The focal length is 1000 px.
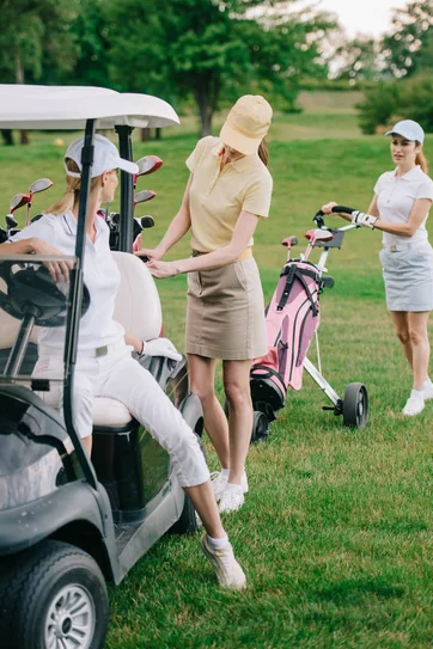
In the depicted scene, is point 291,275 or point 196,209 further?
point 291,275

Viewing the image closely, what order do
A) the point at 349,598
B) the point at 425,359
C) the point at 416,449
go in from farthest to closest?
the point at 425,359 → the point at 416,449 → the point at 349,598

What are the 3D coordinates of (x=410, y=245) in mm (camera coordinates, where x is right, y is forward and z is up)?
(1170, 6020, 475)

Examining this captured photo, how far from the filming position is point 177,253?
50.6ft

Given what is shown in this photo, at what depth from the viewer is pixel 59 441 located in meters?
2.67

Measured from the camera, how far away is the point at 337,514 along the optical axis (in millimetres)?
4157

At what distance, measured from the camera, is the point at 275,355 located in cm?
538

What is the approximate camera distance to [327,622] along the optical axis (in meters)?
3.12

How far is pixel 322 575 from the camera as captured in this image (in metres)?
3.47

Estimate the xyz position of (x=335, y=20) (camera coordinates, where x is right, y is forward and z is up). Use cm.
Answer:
(465, 3902, 1187)

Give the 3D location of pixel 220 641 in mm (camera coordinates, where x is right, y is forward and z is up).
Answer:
(12, 2990, -944)

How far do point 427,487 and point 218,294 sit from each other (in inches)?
51.4

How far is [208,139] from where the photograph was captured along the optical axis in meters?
4.32

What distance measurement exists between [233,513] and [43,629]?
1734 millimetres

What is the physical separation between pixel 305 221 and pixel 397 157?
13.3 meters

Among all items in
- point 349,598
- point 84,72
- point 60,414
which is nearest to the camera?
point 60,414

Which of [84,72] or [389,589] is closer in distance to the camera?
[389,589]

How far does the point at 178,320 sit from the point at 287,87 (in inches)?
1242

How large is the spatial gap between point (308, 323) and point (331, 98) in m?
58.6

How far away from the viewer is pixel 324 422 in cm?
585

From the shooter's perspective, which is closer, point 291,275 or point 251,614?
point 251,614

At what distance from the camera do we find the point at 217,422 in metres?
4.43

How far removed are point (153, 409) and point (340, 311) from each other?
294 inches
